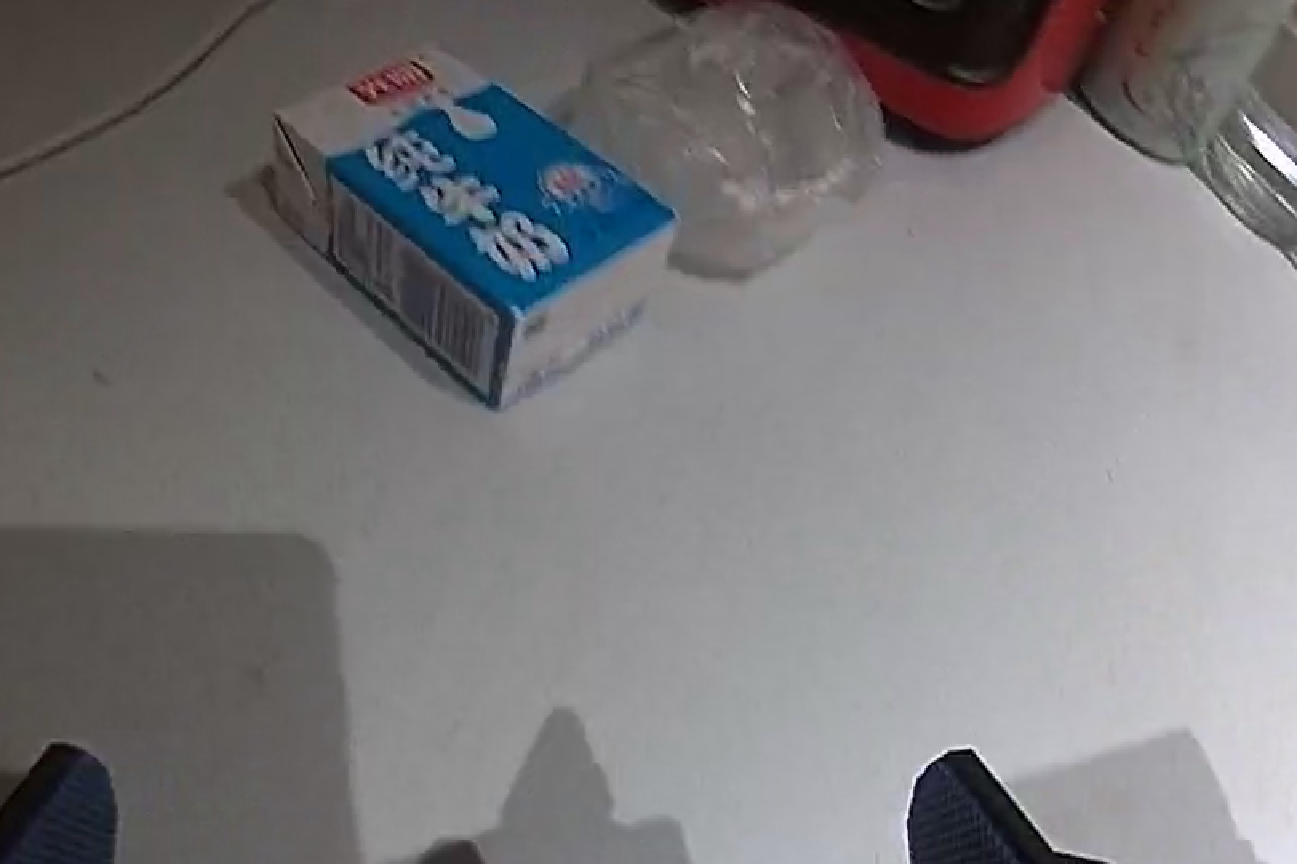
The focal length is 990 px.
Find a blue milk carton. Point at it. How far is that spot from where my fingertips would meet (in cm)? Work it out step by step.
Where the fingertips would meet: at (509, 757), depth ≈ 13.1 cm
Blue milk carton: at (482, 236), depth ≈ 24.4 cm
Forward = object depth − fingertip depth = 24.4 − 13.1 = 11.3 cm
Right of the fingertips ≈ -0.7 cm
Down from the fingertips ≈ -10.1 cm
Distance = √(forward² + right² + down²) = √(11.3² + (-0.7)² + (-10.1)²) = 15.2 cm
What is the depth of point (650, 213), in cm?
25.7
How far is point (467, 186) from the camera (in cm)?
25.3
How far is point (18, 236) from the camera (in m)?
0.283
